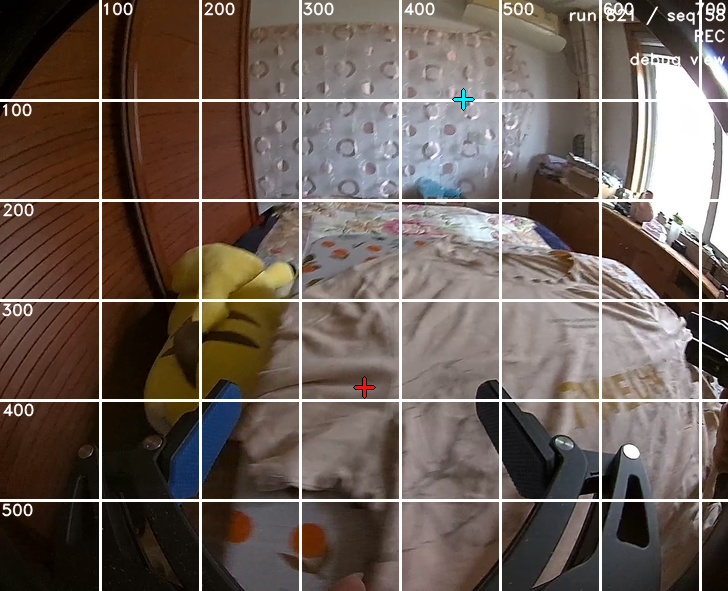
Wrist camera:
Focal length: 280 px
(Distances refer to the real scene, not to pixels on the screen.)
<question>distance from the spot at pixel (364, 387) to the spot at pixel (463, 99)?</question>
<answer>2191 millimeters</answer>
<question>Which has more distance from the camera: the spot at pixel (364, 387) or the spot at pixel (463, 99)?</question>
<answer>the spot at pixel (463, 99)</answer>
